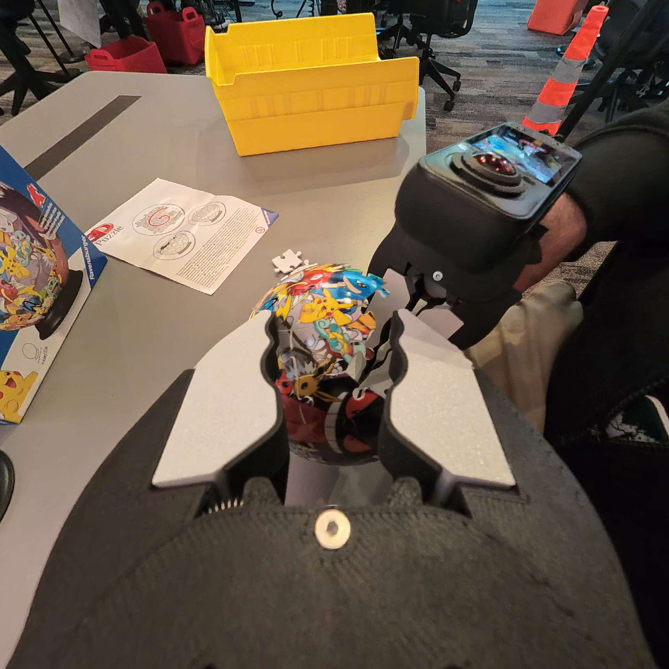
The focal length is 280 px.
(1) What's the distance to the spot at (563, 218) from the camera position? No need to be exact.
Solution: 18 centimeters
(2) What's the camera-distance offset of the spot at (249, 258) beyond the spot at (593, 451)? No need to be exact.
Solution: 16 centimeters
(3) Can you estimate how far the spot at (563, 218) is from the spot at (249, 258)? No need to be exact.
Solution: 29 centimeters
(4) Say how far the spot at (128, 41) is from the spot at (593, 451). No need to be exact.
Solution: 336 centimeters
